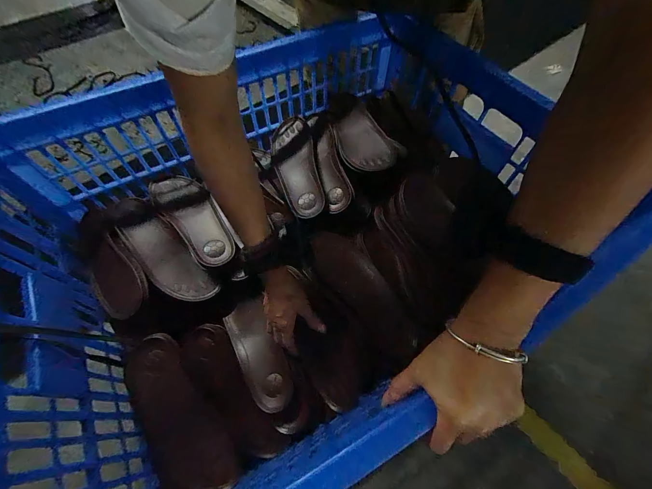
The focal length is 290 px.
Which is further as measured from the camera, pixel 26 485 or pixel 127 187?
pixel 127 187

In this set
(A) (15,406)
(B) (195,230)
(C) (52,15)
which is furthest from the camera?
(C) (52,15)

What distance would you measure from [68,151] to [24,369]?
14.40 inches

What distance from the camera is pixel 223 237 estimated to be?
0.548 meters

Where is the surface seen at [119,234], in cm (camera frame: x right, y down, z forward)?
(-38.2, -1.8, 53.8)

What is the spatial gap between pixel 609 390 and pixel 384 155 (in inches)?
28.32

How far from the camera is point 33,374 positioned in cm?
34.0

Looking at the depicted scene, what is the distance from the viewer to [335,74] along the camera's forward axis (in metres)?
0.663

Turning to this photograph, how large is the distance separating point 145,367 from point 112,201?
0.339 m

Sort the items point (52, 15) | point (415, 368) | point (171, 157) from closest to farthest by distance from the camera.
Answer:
point (415, 368)
point (171, 157)
point (52, 15)

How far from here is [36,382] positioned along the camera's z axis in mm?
339

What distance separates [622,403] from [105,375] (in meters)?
1.012

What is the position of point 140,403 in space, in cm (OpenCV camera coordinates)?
(-29.3, 25.1, 45.9)

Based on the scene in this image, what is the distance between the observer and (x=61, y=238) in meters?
0.524

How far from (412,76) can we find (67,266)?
2.546 ft

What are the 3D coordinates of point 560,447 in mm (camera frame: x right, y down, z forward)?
(495, 429, 615)

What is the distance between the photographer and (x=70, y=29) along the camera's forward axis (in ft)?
4.444

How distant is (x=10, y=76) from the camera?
118.3 centimetres

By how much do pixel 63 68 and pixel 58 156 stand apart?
1253 millimetres

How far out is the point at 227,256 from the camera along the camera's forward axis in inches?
21.31

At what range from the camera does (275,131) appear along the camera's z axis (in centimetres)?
68.7

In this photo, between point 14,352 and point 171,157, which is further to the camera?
point 171,157

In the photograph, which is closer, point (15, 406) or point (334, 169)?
point (15, 406)
